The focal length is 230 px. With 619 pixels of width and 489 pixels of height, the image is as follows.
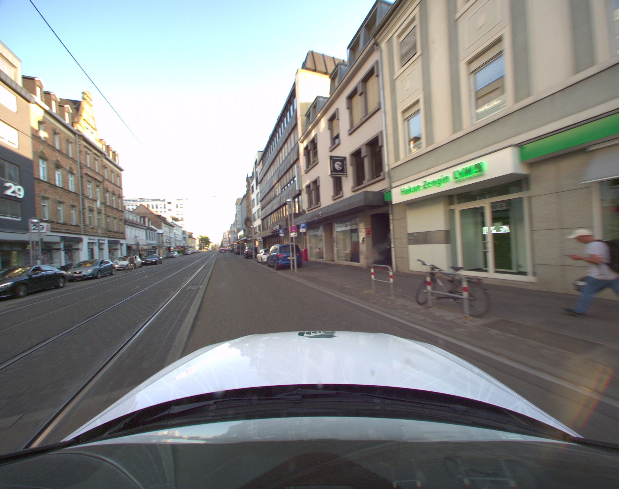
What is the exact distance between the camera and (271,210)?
3463cm

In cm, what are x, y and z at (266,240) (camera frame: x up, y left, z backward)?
(45, 910, -4426)

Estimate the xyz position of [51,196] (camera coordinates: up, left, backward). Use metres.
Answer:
(4.68, 26.58, -23.46)

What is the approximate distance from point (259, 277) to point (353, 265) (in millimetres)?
5422

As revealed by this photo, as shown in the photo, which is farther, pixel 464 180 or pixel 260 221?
pixel 260 221

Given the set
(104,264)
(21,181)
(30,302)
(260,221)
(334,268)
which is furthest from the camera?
(260,221)

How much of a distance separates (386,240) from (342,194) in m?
4.13

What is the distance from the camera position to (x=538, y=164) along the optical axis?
19.3 feet

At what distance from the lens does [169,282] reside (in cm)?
1108

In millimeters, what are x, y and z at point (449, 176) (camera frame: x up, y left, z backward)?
(2120, -4356, -7429)

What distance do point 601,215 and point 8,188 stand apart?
1337 inches

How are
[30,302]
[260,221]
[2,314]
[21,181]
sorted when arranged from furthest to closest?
1. [260,221]
2. [21,181]
3. [30,302]
4. [2,314]

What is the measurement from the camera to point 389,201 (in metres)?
10.9

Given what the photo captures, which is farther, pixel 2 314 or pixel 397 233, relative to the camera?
pixel 397 233

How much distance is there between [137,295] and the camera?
8283 mm

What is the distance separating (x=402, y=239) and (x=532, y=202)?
4773mm

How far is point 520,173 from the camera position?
20.3 ft

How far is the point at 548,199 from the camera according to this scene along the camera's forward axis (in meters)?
5.73

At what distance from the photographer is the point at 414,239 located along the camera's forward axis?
986 centimetres

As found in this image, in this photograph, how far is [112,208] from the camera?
36966 mm

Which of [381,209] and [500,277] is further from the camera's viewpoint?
[381,209]

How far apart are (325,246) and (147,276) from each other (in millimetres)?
12018

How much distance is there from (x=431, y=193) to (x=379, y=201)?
2815 millimetres
